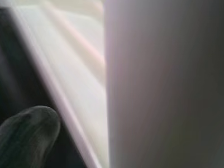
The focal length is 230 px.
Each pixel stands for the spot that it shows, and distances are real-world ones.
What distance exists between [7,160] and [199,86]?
0.181ft

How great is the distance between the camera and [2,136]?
6.5 centimetres

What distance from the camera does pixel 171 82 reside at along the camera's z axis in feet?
0.218

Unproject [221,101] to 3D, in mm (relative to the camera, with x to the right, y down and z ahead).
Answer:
(30, 5, 63)

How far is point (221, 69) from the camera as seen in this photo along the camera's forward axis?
59mm

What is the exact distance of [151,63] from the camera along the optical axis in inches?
2.79

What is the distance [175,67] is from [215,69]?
0.40 inches

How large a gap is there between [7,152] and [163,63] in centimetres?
5.0

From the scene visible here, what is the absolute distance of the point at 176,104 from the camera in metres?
0.068

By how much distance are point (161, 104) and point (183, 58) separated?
0.055 feet

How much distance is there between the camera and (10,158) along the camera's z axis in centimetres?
6.0

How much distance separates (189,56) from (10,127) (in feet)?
0.186

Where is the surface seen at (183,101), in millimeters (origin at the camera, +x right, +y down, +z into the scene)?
(20, 5, 67)

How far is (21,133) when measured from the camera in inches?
2.65

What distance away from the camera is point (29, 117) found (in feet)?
0.247

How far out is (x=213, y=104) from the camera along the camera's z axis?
6.4cm

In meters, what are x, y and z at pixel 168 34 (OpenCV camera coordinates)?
(0.015, -0.014, 0.063)
